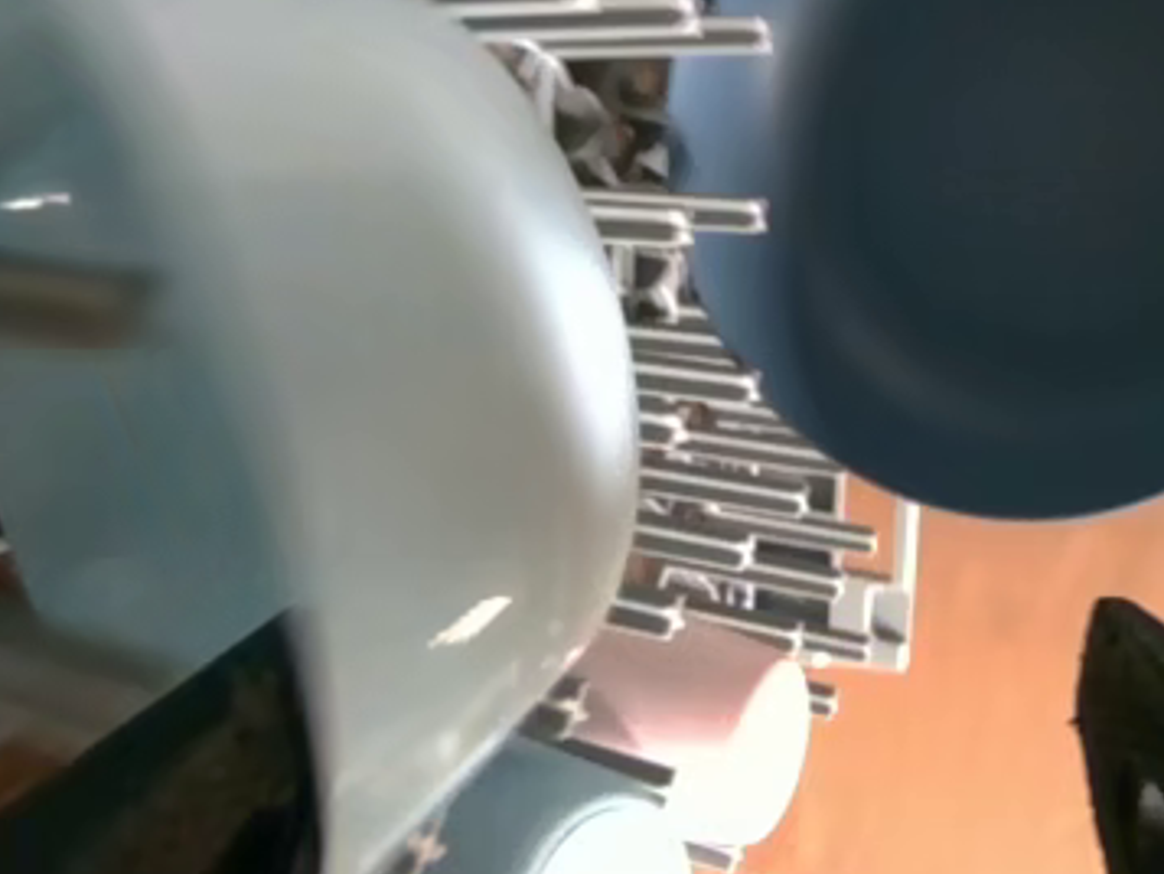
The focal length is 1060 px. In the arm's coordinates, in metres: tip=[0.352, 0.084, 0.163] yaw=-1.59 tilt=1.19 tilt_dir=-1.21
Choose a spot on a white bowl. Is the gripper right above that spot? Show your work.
White bowl: at (370, 379)
Where the gripper would land: (479, 647)
Gap right in the picture ≈ -0.008 m
Gap up in the picture ≈ 0.027 m
Picture right, in the arm's axes = (cos(yaw), sin(yaw)) = (cos(-1.59), sin(-1.59)) = (-0.019, -1.000)
Picture up, in the arm's axes = (-sin(yaw), cos(yaw)) = (1.000, -0.019)
Move = gap right · picture right + gap up · picture up = -0.008 · (-0.019, -1.000) + 0.027 · (1.000, -0.019) = (0.027, 0.007) m
New position = tip + move = (0.352, 0.084) + (0.027, 0.007) = (0.379, 0.091) m
Distance to move = √(0.027² + 0.007²) = 0.028 m
Lined up (within 0.02 m)? 0.028 ≥ 0.02, so no
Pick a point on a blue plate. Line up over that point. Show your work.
Blue plate: at (1064, 128)
Where the gripper would land: (479, 647)
Gap right in the picture ≈ 0.232 m
Gap up in the picture ≈ 0.070 m
Picture right, in the arm's axes = (cos(yaw), sin(yaw)) = (cos(-1.59), sin(-1.59)) = (-0.019, -1.000)
Picture up, in the arm's axes = (-sin(yaw), cos(yaw)) = (1.000, -0.019)
Move = gap right · picture right + gap up · picture up = 0.232 · (-0.019, -1.000) + 0.070 · (1.000, -0.019) = (0.066, -0.233) m
New position = tip + move = (0.352, 0.084) + (0.066, -0.233) = (0.418, -0.149) m
Distance to move = √(0.066² + (-0.233)²) = 0.242 m
Lined up before moving (within 0.02 m)? 0.242 ≥ 0.02, so no
